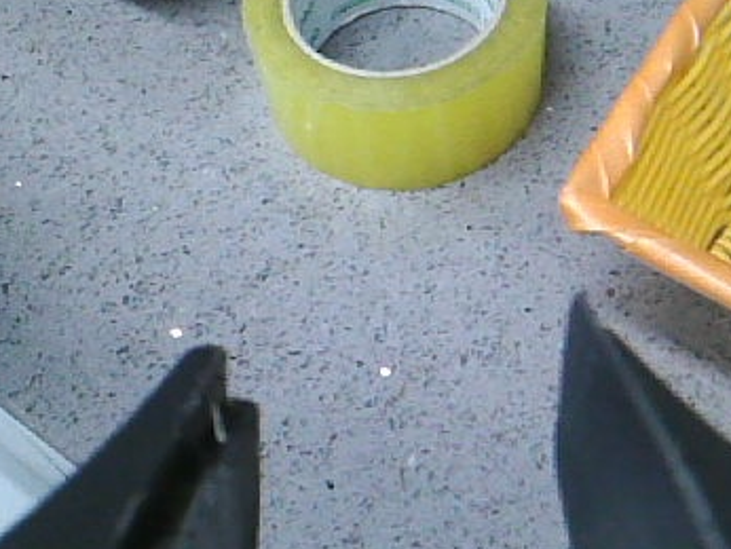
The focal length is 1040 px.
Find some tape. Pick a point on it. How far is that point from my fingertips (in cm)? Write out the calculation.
Where the fingertips would meet: at (406, 415), depth ≈ 11.7 cm
Tape: at (417, 127), depth ≈ 35.2 cm
Ahead = object depth − fingertip depth = 35.2 − 11.7 = 23.5 cm
Right of the fingertips ≈ 1.0 cm
Down from the fingertips ≈ -3.3 cm
Distance = √(ahead² + right² + down²) = √(23.5² + 1.0² + (-3.3)²) = 23.8 cm
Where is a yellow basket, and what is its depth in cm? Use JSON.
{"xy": [727, 134], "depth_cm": 33.9}
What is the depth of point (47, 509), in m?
0.081
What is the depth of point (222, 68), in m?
0.426
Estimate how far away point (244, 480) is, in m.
0.108
